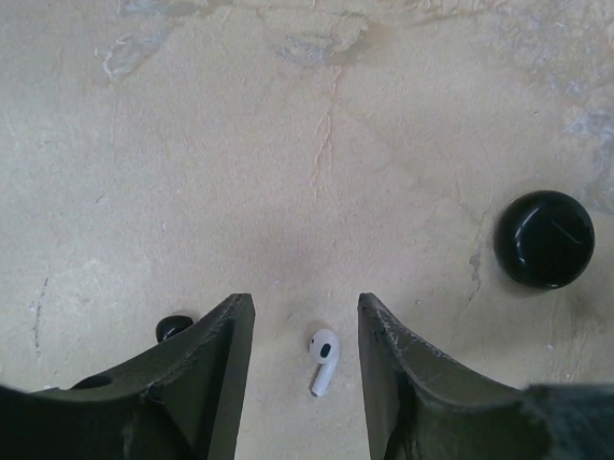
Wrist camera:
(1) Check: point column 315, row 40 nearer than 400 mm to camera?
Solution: Yes
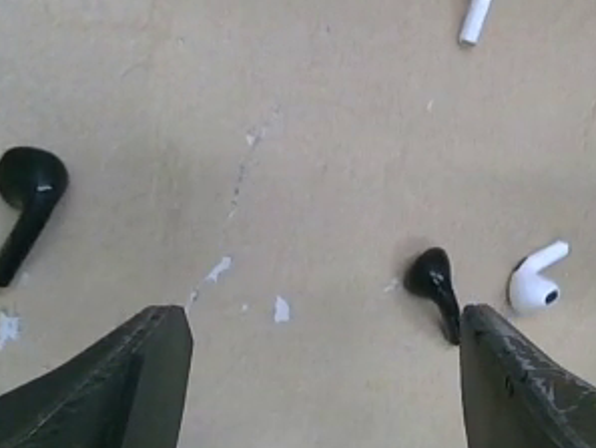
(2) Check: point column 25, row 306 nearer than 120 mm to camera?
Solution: No
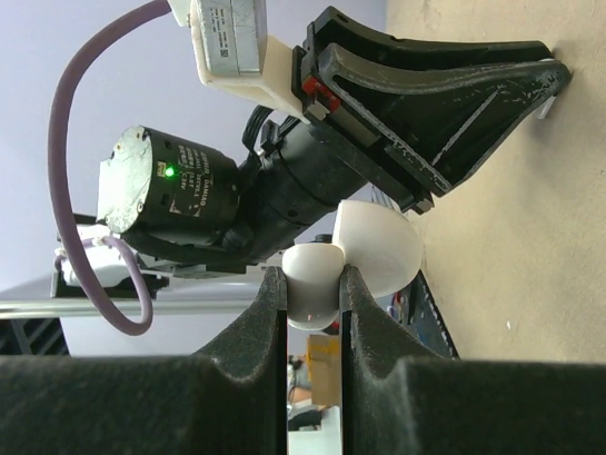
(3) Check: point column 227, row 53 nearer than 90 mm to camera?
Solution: No
